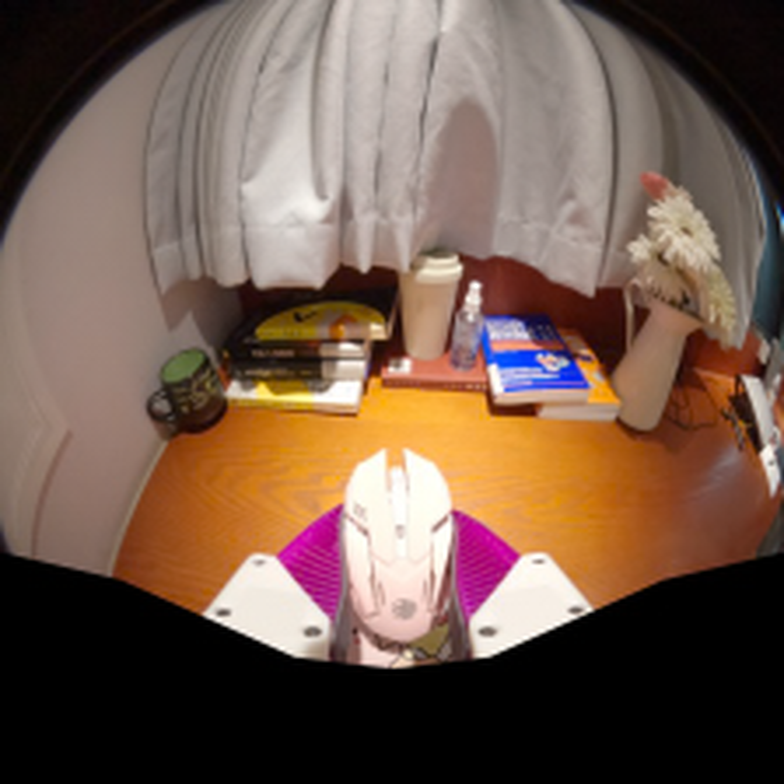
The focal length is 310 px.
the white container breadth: 2.7 in
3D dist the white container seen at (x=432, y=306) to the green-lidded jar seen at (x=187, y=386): 13.9 in
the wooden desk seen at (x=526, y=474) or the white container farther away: the white container
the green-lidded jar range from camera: 13.5 in
